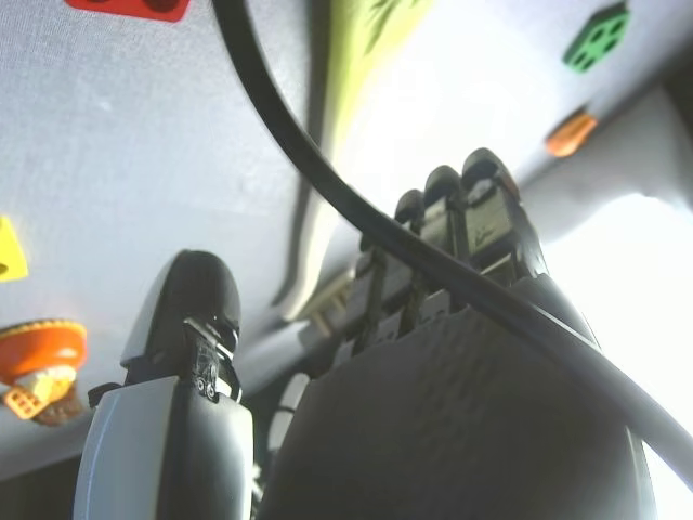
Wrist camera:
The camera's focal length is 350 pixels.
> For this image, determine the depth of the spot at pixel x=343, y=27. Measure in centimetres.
14.9
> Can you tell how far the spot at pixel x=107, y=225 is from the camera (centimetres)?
19.4
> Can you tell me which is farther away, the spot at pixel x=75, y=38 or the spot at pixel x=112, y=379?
spot at pixel x=112, y=379
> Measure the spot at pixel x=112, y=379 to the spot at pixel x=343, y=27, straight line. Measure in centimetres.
41.1
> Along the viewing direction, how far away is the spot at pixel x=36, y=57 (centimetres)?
11.5
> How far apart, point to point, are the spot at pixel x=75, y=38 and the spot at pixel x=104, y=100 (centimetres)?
2.5
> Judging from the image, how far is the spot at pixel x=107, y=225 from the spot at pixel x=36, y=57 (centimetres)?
9.7
